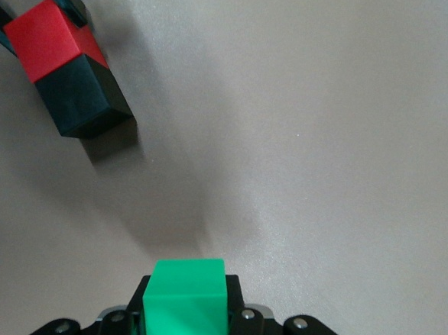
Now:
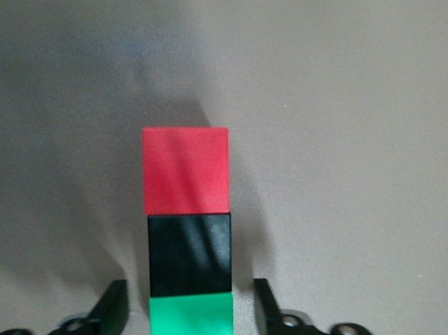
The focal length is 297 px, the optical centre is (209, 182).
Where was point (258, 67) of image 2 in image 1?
out of view
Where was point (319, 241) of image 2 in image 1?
[200, 113]
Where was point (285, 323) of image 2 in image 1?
on the gripper
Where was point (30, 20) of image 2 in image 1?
out of view
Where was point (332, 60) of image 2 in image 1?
out of view
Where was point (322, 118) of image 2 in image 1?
[188, 12]
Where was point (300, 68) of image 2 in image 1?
out of view
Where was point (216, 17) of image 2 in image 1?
out of view
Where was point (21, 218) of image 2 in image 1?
out of view
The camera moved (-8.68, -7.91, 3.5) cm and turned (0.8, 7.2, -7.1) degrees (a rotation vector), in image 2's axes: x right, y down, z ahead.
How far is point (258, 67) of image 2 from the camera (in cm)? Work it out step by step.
Match in image 1: out of view, so can't triangulate
Depth ≈ 15.6 cm
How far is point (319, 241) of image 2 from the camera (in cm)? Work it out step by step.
Match in image 1: (200, 113)
Lens distortion: small
With the camera's turn undone = (200, 113) rotated by (-0.8, -7.2, 7.1) degrees = (171, 114)
Shift in x = 171 − 319 = -148 px
Pixels from centre = 171 − 209 = -38 px
Depth = (focal length × move right − pixels from centre × move ahead) / shift = (297 × (-8.68) − (-38) × 3.5) / (-148) = (-2577.96 − (-133)) / (-148) = -2444.96 / (-148) = 16.5 cm
